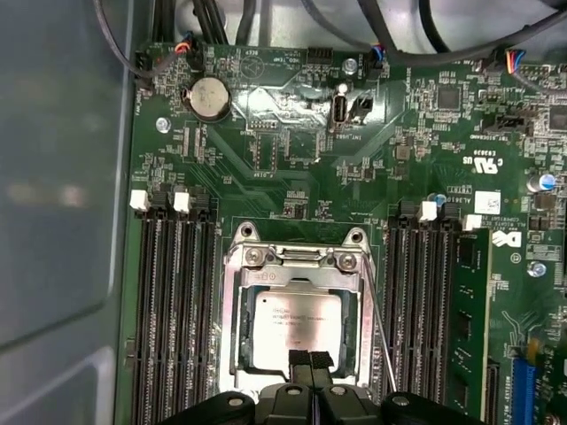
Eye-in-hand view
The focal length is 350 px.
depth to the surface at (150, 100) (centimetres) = 18.1
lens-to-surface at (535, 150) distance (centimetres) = 17.9
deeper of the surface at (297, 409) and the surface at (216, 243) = surface at (216, 243)
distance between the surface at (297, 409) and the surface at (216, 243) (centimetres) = 10.0
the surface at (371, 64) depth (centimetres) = 16.9
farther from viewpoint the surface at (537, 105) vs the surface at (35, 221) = surface at (537, 105)
